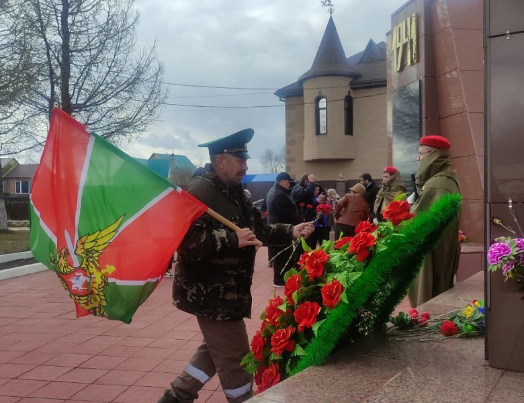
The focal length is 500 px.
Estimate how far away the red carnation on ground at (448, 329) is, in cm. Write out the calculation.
Opposite edges: (439, 328), (458, 328)
Physical span ≈ 11.0 cm
Apparent span = 458 - 439 = 19 px
Distance = focal length · physical span / apparent span = 500 · 11.0 / 19 = 289.5 cm
